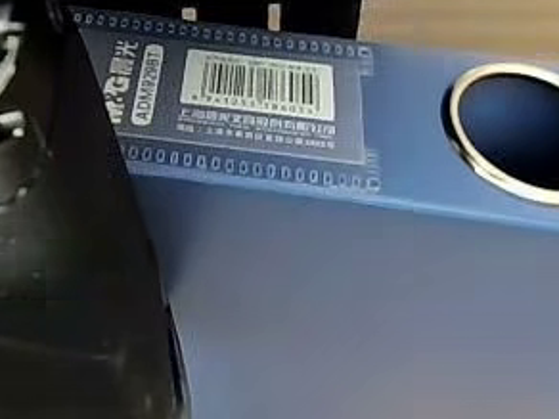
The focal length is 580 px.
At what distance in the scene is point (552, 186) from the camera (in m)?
0.106

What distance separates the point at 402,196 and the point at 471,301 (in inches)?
1.22

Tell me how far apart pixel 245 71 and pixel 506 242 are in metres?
0.049

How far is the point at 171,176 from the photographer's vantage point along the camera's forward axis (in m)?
0.084

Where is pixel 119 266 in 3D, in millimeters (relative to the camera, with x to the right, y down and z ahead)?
(-19, 7, 66)

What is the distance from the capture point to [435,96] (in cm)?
10.1

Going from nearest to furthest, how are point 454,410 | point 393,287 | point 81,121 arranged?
1. point 81,121
2. point 393,287
3. point 454,410

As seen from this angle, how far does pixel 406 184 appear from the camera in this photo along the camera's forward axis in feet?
0.305

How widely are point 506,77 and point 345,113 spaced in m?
0.029

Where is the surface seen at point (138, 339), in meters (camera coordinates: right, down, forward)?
(-0.018, 0.016, 0.071)

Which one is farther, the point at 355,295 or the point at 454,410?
the point at 454,410

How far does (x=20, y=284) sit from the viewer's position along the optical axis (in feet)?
0.186

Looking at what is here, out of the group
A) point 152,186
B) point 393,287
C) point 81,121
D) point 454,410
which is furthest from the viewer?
point 454,410

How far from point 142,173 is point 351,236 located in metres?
0.035

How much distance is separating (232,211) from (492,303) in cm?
5.2

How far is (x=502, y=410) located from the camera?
14.2 cm

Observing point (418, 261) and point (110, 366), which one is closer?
point (110, 366)

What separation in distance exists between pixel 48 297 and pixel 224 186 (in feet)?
0.113

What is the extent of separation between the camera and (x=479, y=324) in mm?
118

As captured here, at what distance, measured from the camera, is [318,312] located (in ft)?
0.368

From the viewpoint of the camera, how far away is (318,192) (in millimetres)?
89

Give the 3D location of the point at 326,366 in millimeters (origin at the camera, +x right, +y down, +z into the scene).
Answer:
(9, 32, 125)

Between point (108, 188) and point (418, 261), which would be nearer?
point (108, 188)
